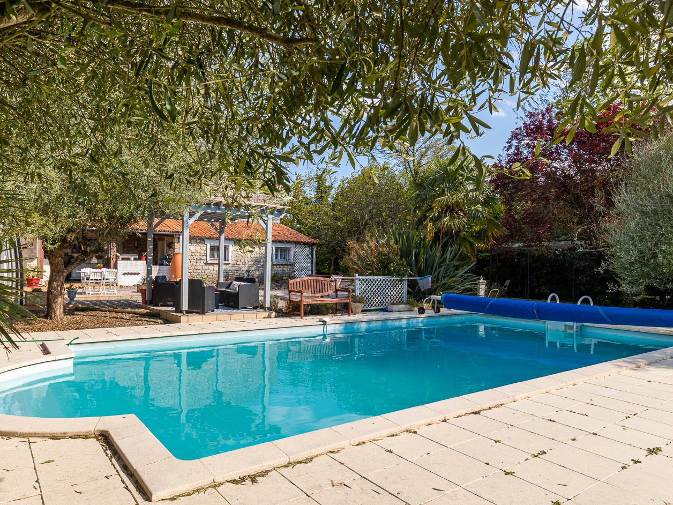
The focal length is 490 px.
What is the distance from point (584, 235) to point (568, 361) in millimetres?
7617

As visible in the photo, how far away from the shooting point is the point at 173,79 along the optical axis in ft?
9.72

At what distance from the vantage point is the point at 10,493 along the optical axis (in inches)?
114

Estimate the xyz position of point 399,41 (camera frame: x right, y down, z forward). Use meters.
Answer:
(0.29, -1.00, 2.36)

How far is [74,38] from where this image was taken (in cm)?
279

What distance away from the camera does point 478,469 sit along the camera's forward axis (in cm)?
357

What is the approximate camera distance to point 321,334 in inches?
465

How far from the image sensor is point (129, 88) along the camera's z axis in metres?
2.95

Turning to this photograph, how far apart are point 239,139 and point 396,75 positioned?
4.13 feet

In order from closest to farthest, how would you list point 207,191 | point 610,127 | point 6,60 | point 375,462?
point 610,127
point 6,60
point 375,462
point 207,191

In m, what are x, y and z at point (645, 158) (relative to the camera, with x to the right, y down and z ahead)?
(6.86, -2.09, 11.46)

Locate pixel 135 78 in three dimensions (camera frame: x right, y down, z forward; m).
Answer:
(-1.06, -0.92, 2.51)

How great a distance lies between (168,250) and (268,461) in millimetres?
21275

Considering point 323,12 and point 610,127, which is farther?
point 323,12

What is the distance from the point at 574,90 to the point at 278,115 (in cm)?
196

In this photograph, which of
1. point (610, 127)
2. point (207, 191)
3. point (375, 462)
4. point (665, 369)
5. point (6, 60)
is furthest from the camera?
point (207, 191)

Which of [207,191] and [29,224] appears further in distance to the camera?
[207,191]

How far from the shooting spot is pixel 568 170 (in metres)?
16.1

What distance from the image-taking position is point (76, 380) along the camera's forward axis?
6836 millimetres

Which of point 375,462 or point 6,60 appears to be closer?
point 6,60

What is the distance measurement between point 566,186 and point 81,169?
1574cm

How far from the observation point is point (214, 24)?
2.40 meters

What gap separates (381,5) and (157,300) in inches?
457
